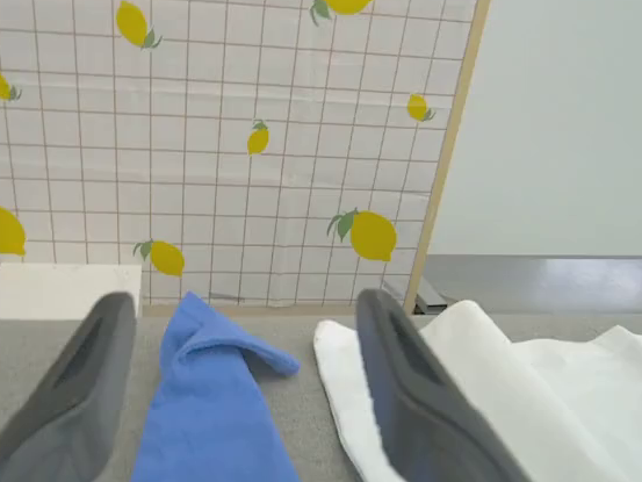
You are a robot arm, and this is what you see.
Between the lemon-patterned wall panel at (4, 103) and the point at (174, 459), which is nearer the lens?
The nearer one is the point at (174, 459).

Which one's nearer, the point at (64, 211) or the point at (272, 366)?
The point at (272, 366) sits closer.

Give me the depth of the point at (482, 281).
Around 1279 mm.

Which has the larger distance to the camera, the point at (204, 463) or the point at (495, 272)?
The point at (495, 272) is the more distant one.

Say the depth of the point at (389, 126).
Maybe 878 mm.

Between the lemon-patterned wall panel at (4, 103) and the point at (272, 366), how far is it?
Somewhere around 614 mm.

